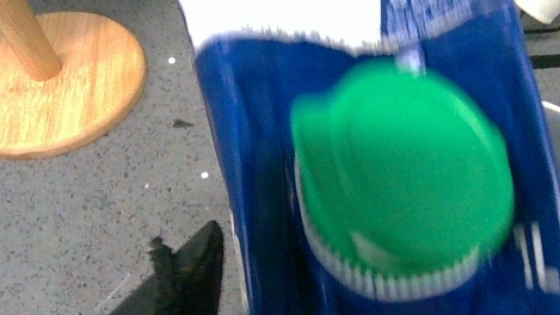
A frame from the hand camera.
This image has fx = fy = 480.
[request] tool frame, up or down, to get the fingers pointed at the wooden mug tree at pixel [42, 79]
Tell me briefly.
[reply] Shift down.
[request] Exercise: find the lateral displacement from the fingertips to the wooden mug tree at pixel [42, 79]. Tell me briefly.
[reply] Something like 19.0 cm to the left.
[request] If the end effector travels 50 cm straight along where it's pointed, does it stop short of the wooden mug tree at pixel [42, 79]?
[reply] nope
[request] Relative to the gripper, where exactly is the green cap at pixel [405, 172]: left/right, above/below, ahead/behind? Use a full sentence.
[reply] The fingertips need to go 0.3 cm to the right, 3.3 cm up and 2.5 cm back.
